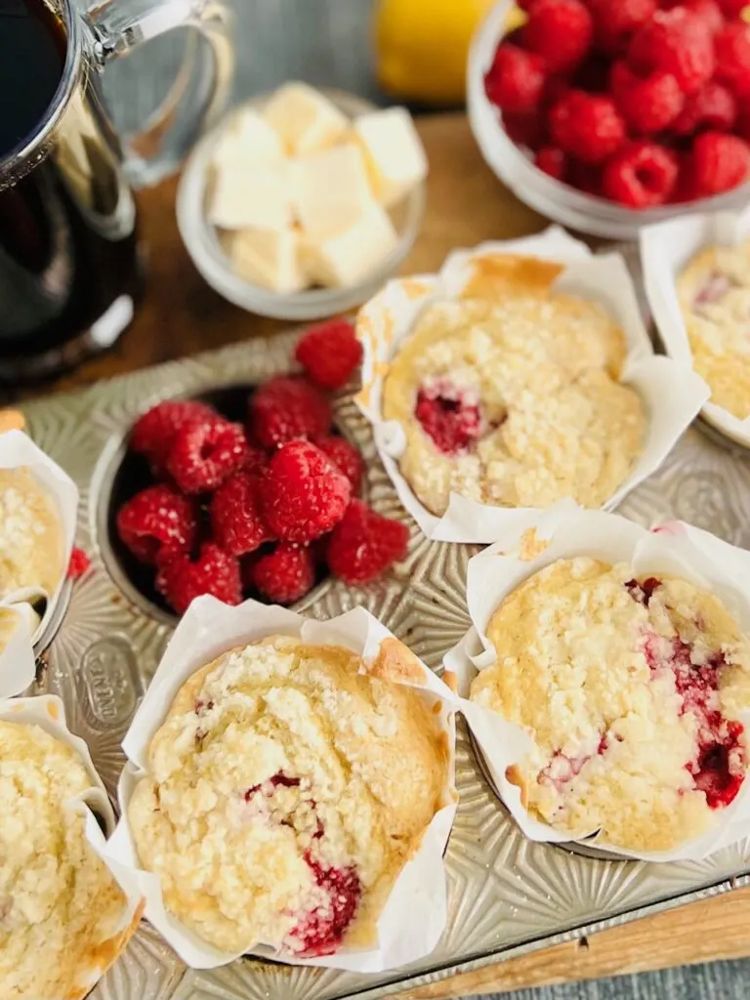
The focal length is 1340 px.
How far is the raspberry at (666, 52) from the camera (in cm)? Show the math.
Edge pixels: (633, 37), (713, 74)
Real size ≈ 2.4 cm
Size in the image = √((713 − 633)² + (74 − 37)²) = 88 px
Depth = focal length × real size ÷ size in the image = 1340 × 2.4 ÷ 88 = 36.5 cm
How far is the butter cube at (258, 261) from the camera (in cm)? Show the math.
Edge pixels: (220, 241), (298, 241)
Real size ≈ 2.3 cm
Size in the image = 298 − 220 = 78 px
Depth = focal length × real size ÷ size in the image = 1340 × 2.3 ÷ 78 = 39.5 cm
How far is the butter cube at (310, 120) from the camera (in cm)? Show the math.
Edge pixels: (285, 85), (324, 148)
Real size ≈ 2.3 cm
Size in the image = √((324 − 285)² + (148 − 85)²) = 74 px
Depth = focal length × real size ÷ size in the image = 1340 × 2.3 ÷ 74 = 41.6 cm
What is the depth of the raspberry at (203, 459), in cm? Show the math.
Edge pixels: (167, 454), (248, 454)
Real size ≈ 2.1 cm
Size in the image = 248 − 167 = 81 px
Depth = focal length × real size ÷ size in the image = 1340 × 2.1 ÷ 81 = 34.7 cm
